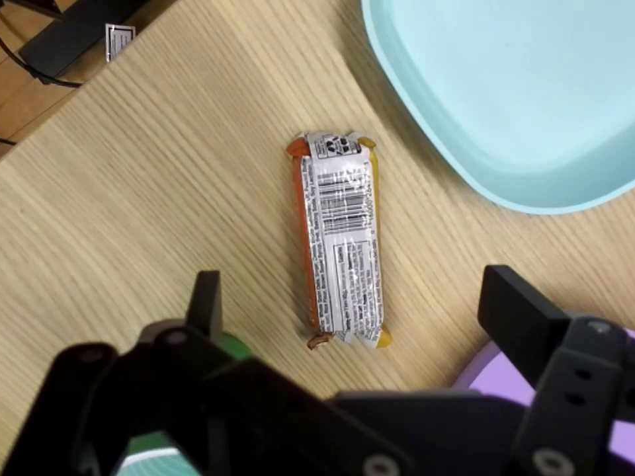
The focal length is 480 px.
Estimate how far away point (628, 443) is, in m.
0.314
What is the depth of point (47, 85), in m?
0.954
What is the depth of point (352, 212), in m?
0.246
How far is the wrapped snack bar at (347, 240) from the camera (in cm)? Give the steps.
Actual size ≈ 3.9 cm
Endpoints: (303, 245), (378, 237)
Apparent size = √((378 − 303)² + (245 − 237)²) = 75 px
Distance from the camera = focal length × actual size ÷ apparent size = 480 × 3.9 ÷ 75 = 25.0 cm
